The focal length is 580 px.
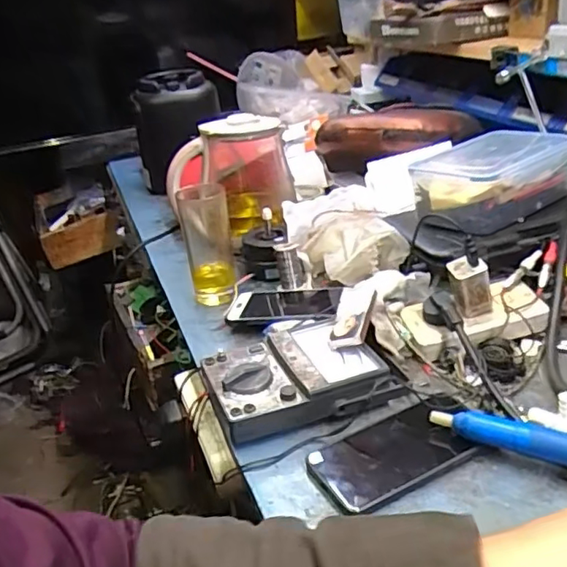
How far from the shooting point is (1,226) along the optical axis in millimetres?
1819

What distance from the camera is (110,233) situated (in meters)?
1.46

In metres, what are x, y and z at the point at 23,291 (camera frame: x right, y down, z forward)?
(-0.860, 0.028, 1.905)

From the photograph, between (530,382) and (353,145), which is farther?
(353,145)

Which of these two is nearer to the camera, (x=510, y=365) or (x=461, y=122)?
(x=510, y=365)

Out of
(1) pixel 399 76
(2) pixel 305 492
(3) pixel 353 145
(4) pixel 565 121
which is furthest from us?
(1) pixel 399 76

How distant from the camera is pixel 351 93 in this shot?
145.3 cm

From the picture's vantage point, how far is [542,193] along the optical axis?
756mm

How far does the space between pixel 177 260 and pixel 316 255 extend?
0.26 meters

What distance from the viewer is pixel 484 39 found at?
0.98m

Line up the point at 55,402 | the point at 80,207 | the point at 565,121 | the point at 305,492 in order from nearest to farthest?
the point at 305,492, the point at 565,121, the point at 80,207, the point at 55,402

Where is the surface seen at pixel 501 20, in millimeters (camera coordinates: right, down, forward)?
(353, -426, 968)

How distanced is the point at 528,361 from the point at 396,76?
0.89 m

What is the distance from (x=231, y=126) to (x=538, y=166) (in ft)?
1.42

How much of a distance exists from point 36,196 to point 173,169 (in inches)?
36.98

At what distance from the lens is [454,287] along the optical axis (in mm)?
641

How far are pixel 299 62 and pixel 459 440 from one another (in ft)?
4.27

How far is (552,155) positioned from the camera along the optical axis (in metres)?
0.76

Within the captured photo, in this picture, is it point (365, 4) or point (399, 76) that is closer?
point (365, 4)

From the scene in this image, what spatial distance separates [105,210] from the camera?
1483mm

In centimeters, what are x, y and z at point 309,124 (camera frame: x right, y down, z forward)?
(5.4, -33.3, 123.4)

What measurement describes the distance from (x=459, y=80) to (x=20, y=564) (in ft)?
3.57

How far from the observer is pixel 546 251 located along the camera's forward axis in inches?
26.67
